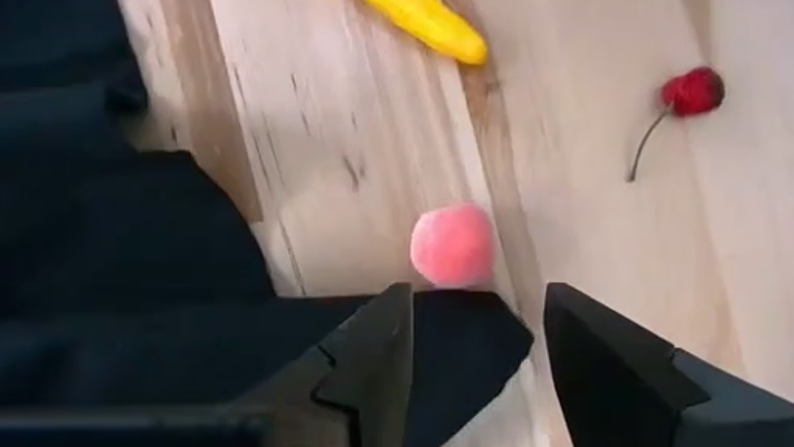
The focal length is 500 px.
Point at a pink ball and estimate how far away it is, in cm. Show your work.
Pixel: (455, 232)
Edges: (411, 246), (492, 246)
Size in pixels = 492 - 411 = 81 px
Physical size ~ 3.0 cm
Distance = focal length * physical size / size in pixels = 500 * 3.0 / 81 = 18.5 cm
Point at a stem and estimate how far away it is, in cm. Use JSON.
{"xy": [630, 179], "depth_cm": 21.0}
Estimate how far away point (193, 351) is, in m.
0.165
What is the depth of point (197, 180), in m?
0.178
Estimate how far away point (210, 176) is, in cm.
19.4
